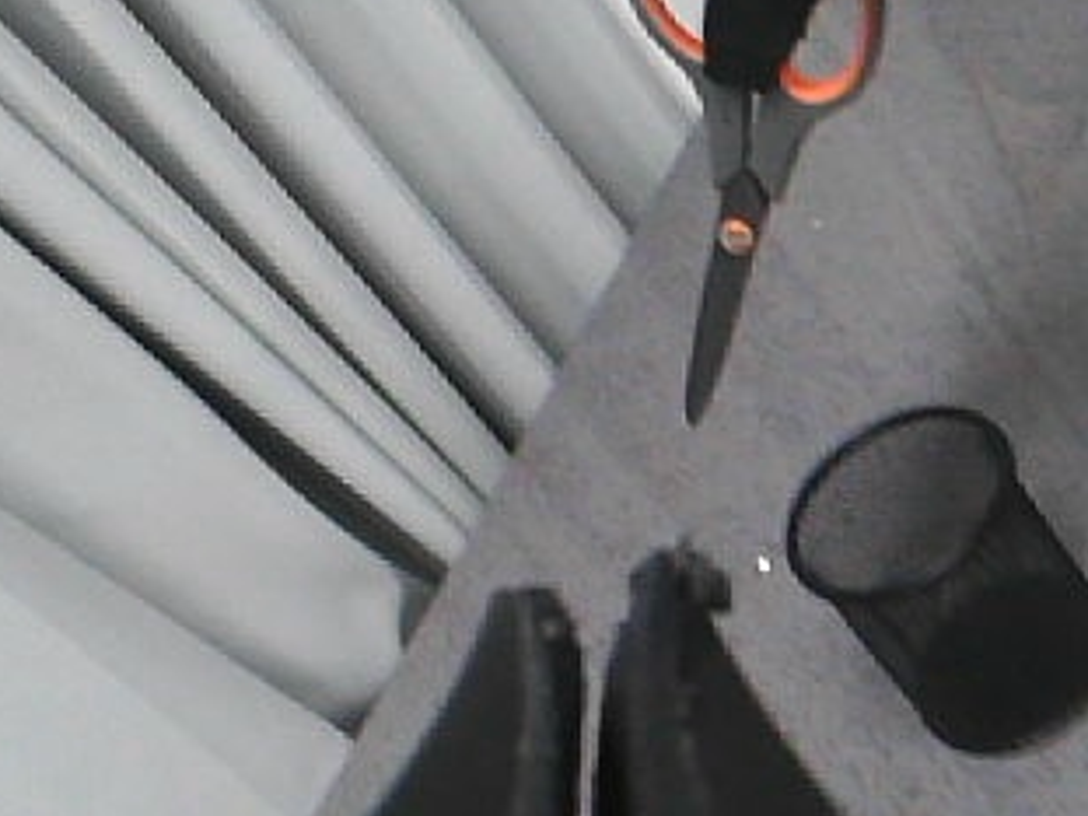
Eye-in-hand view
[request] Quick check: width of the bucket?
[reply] Somewhere near 7.6 cm.
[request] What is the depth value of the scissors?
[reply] Around 55.2 cm.
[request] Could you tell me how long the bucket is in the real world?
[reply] Roughly 12.5 cm at its longest.
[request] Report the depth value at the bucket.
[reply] 57.5 cm, roughly.
